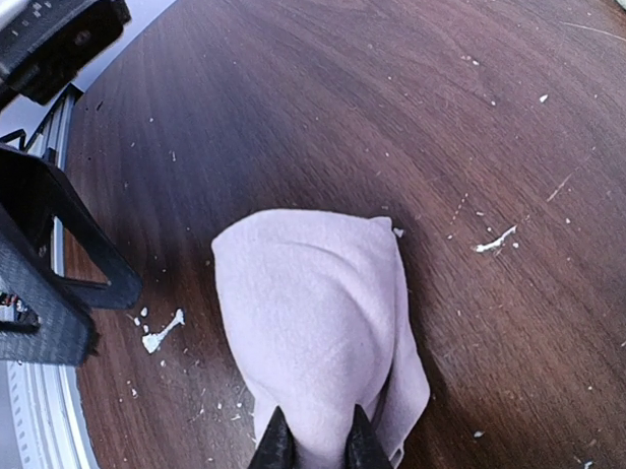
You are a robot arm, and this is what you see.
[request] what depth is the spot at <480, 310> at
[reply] ~97 millimeters
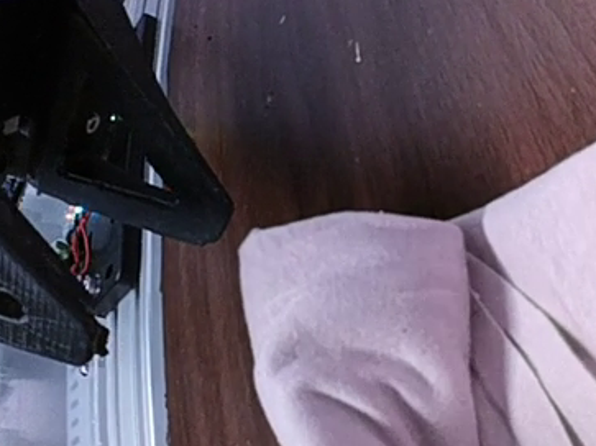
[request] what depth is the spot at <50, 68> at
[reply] ~154 millimeters
